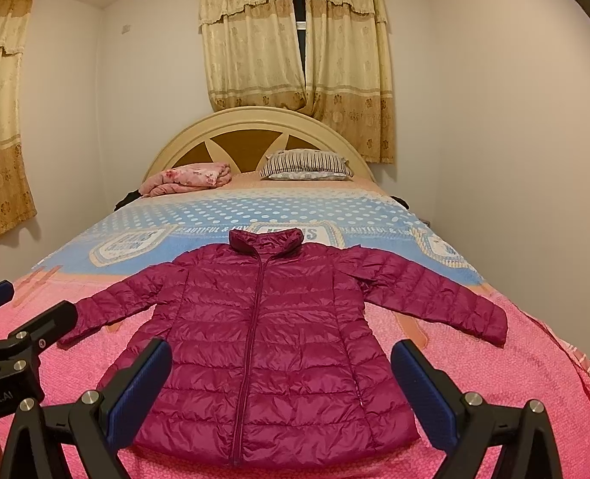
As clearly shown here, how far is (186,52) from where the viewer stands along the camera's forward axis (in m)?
1.650

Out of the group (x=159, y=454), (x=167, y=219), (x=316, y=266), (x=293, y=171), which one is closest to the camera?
(x=159, y=454)

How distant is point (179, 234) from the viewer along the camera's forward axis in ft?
2.856

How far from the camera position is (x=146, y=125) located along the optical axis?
1865 mm

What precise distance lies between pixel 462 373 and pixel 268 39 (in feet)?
7.369

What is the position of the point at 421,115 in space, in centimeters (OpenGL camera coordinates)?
(106.1, 106.0, -184.9)

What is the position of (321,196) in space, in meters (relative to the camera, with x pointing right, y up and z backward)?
(0.136, 0.221, -1.322)

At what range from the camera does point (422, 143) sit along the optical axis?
1.946 metres

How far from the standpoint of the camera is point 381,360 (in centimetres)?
33.6

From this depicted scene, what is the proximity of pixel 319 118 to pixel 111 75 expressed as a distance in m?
1.983

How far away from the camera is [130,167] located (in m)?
1.992

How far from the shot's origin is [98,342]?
37.1cm

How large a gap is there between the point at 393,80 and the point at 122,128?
2.362 meters

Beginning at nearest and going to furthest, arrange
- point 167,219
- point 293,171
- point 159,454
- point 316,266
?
point 159,454
point 316,266
point 167,219
point 293,171

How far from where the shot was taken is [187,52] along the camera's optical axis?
1.648 metres

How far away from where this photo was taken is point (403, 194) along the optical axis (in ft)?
7.008

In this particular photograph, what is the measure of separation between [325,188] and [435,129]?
1.295 m

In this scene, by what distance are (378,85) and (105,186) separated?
8.490 ft

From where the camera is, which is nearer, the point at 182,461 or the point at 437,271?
the point at 182,461

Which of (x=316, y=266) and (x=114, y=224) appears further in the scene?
(x=114, y=224)

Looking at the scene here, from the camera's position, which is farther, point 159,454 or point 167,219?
point 167,219

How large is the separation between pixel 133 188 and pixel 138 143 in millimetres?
419

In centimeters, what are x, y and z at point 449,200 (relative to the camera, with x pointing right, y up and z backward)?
(123.9, 33.9, -183.6)
